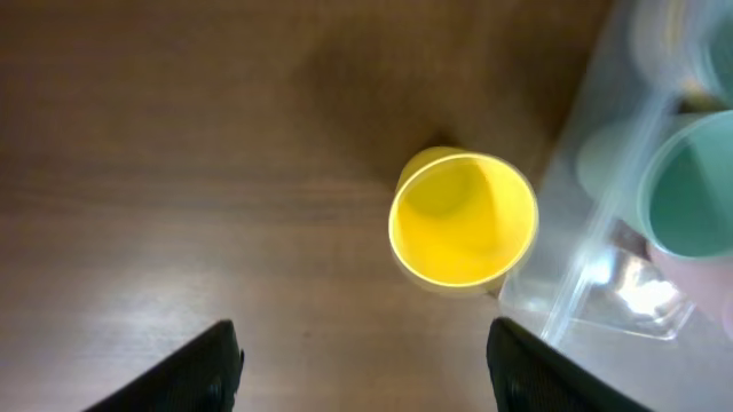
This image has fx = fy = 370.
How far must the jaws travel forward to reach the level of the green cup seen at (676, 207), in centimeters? 11.3
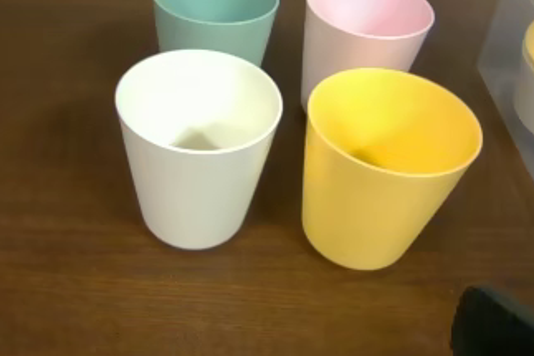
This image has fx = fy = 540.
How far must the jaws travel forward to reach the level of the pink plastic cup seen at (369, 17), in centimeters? 28.6
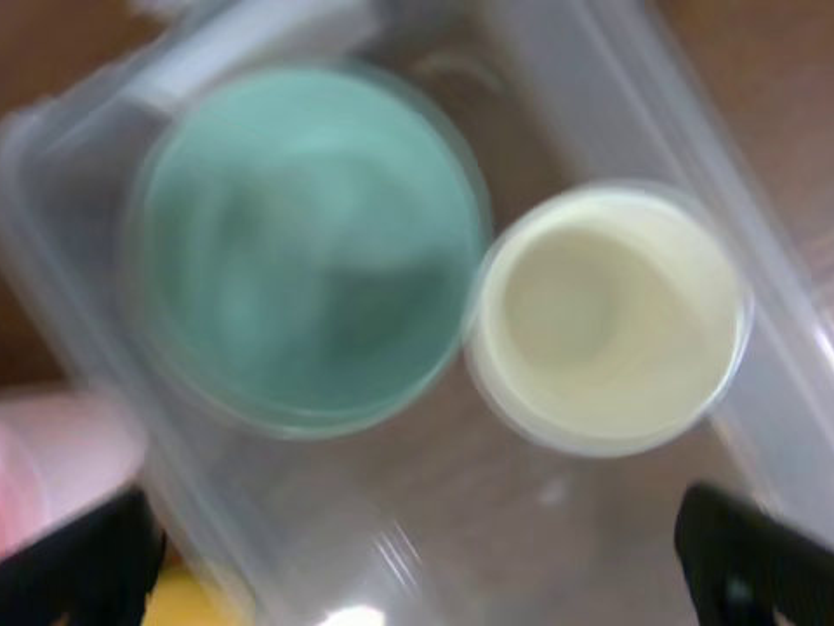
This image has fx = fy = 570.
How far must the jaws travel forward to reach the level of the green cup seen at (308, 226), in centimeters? 15.9
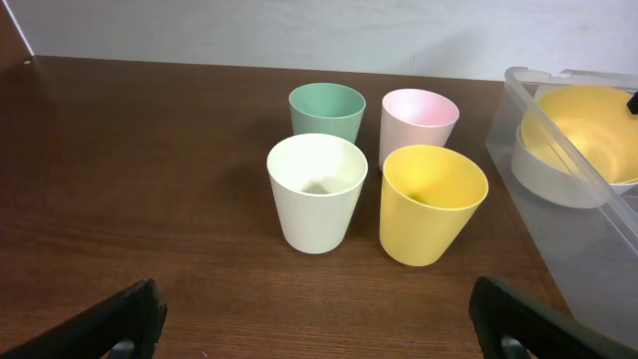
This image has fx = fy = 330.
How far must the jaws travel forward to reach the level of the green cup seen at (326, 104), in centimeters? 29.6
